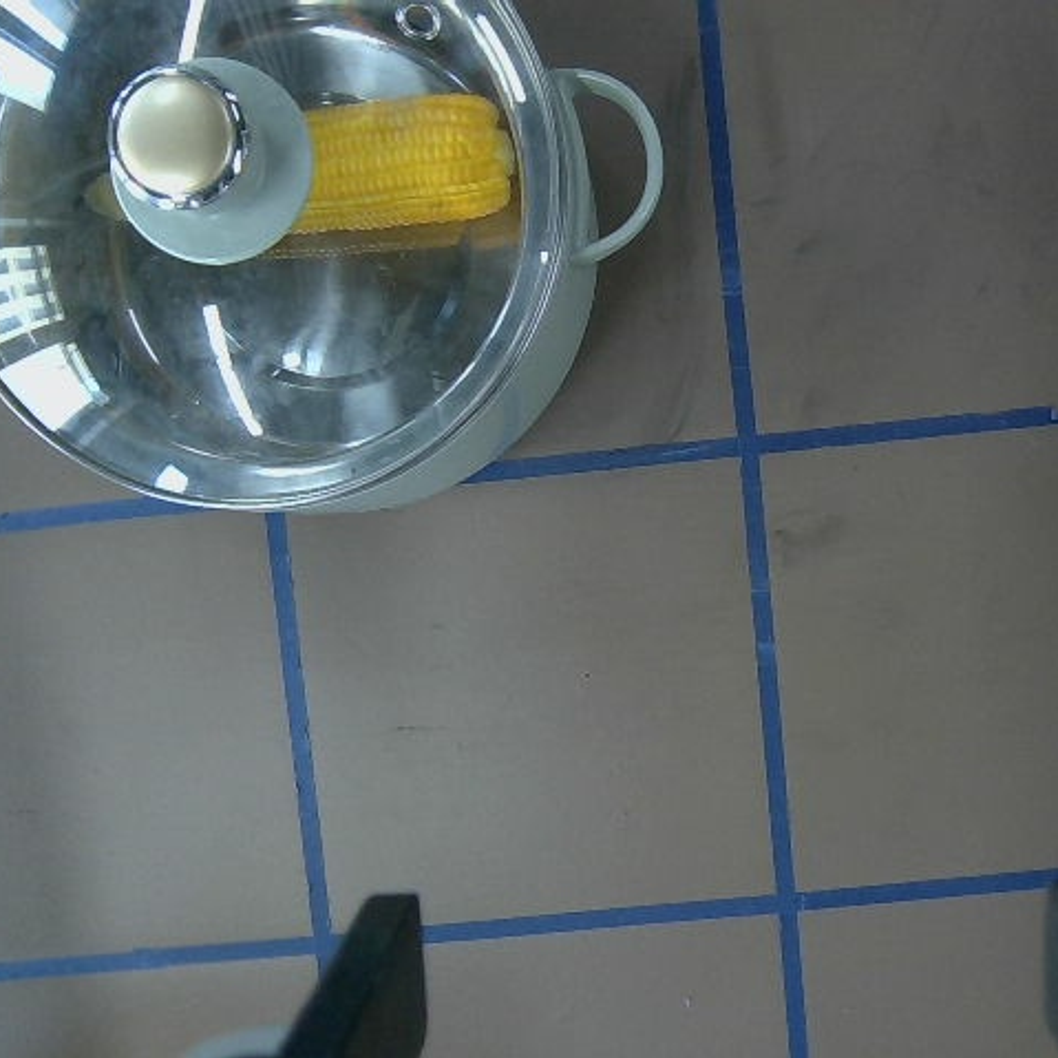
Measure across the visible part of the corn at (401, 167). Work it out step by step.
Physical span ≈ 4.8 cm
Endpoints: (395, 101), (407, 224)
Span in pixels = √((407 − 395)² + (224 − 101)²) = 124 px
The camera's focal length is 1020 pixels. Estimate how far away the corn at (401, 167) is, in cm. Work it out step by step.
Distance = focal length × physical span / span in pixels = 1020 × 4.8 / 124 = 39.5 cm
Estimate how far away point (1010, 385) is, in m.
0.505
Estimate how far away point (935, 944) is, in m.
0.526
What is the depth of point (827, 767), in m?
0.520
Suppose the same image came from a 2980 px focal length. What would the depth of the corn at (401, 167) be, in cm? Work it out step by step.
Distance = focal length × physical span / span in pixels = 2980 × 4.8 / 124 = 115.4 cm
